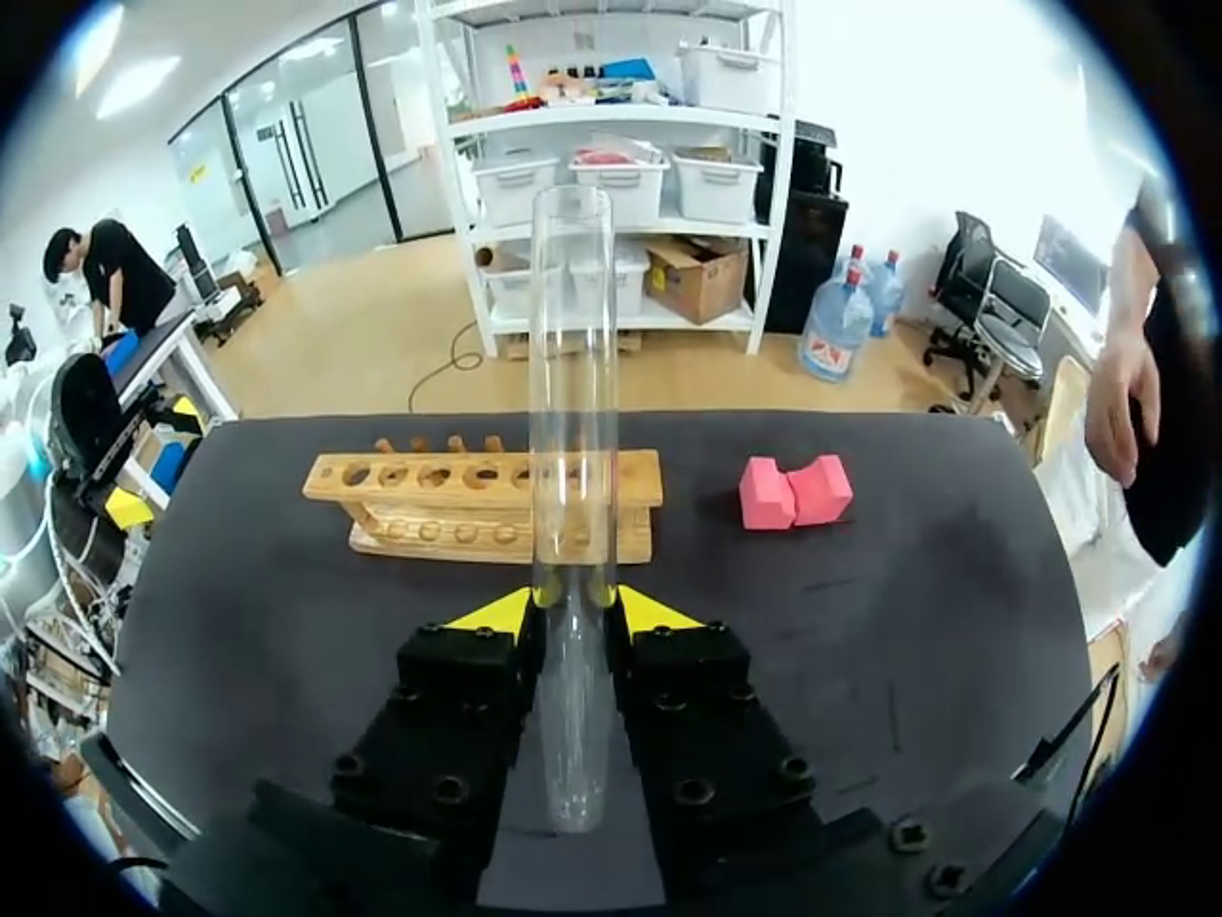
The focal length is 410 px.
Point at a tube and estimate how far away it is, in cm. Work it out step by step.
Location: (575, 421)
Edge pixels: (534, 509), (616, 508)
Size in the image = sqrt((616 - 534)^2 + (509 - 508)^2) = 82 px
Physical size ≈ 2.1 cm
Depth = focal length * physical size / size in the image = 410 * 2.1 / 82 = 10.5 cm
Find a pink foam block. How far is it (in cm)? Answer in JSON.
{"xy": [821, 486], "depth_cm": 27.2}
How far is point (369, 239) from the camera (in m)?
2.978
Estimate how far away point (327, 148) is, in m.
2.252
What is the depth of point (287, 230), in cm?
290.8
